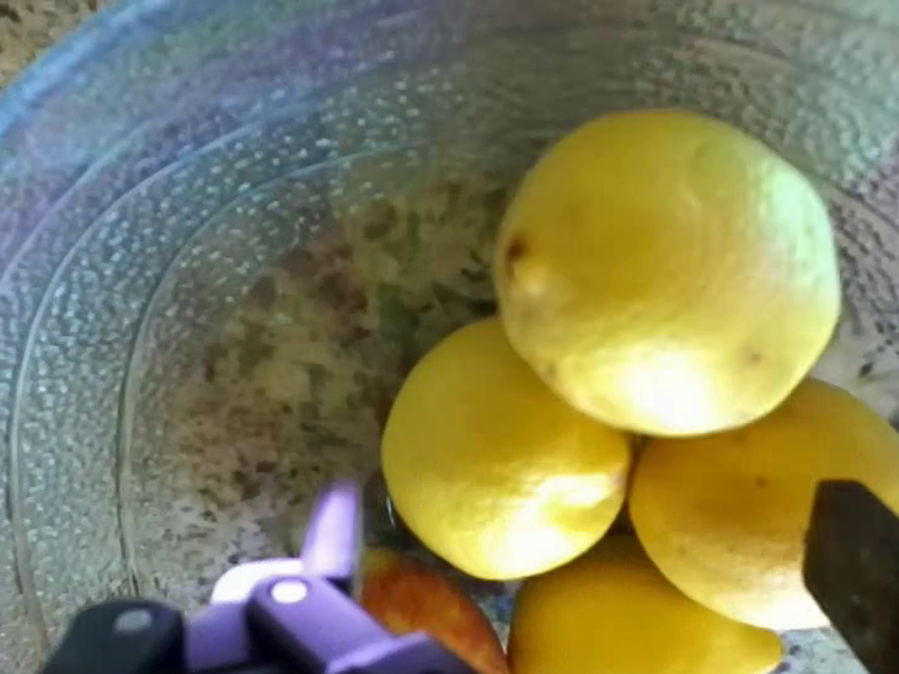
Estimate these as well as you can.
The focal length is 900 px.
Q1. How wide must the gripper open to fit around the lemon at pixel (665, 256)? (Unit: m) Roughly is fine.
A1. 0.06 m.

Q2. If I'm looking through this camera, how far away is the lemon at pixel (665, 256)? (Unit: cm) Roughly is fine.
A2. 15 cm.

